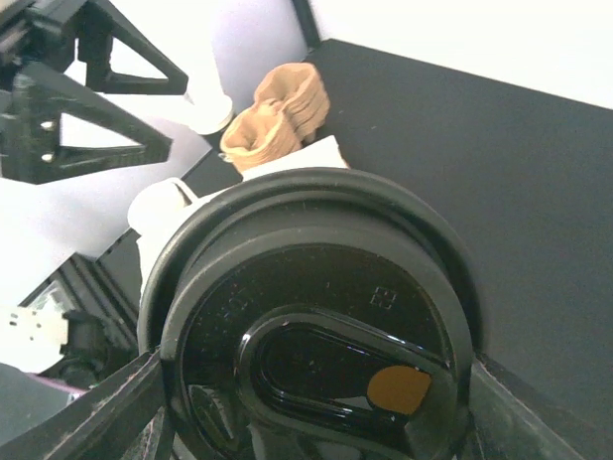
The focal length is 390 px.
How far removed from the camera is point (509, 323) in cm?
47.9

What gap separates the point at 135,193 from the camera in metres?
0.809

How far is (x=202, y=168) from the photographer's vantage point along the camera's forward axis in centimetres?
81.4

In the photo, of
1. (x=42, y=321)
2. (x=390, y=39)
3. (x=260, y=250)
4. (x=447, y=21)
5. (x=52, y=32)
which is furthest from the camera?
(x=390, y=39)

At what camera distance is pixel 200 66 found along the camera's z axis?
2.175 ft

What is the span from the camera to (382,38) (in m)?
0.805

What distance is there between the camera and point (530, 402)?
6.7 cm

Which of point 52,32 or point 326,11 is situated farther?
point 326,11

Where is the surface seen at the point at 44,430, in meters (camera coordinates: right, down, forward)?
(-0.040, 0.031, 0.059)

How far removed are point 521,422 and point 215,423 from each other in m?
0.066

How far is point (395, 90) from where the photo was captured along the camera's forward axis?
0.750 meters

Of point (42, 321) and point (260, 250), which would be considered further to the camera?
point (42, 321)

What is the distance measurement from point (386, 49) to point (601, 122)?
42.7 centimetres

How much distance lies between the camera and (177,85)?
0.300 meters

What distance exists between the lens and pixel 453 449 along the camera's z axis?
8.9 centimetres

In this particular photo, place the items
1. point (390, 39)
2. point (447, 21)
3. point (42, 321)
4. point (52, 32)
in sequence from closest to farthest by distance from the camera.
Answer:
point (52, 32)
point (42, 321)
point (447, 21)
point (390, 39)

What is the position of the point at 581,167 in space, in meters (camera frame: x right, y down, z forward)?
(0.393, -0.089, 0.553)

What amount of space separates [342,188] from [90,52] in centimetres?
27.2

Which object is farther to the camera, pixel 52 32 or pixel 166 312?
pixel 52 32

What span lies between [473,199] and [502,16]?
28.7 centimetres

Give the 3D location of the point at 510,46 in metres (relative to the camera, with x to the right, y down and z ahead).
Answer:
(0.328, -0.295, 0.622)

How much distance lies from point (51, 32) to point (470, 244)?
0.517 metres

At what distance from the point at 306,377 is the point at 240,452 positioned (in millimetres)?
25
